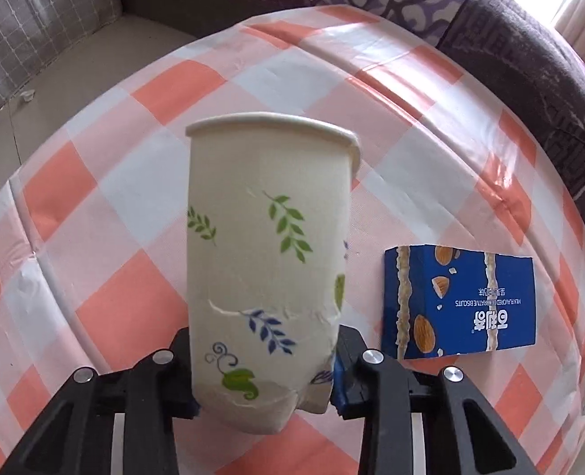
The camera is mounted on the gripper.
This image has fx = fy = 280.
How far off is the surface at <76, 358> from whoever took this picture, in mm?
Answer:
105 millimetres.
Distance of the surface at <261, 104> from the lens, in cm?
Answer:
16.2 centimetres.
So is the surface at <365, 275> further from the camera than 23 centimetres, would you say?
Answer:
No.
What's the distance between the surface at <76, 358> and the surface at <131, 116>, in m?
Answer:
0.162 metres.
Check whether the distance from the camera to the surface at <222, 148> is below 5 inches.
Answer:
Yes.
